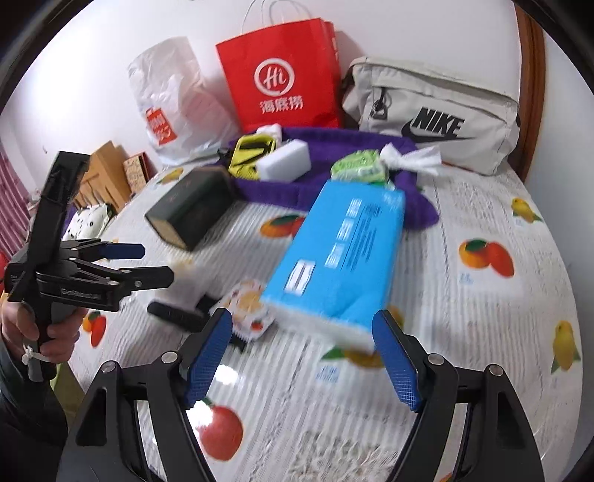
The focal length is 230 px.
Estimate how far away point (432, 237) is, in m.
0.238
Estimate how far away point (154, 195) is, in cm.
43.8
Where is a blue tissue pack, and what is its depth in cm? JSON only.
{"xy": [330, 281], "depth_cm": 15.8}
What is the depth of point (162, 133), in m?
0.410
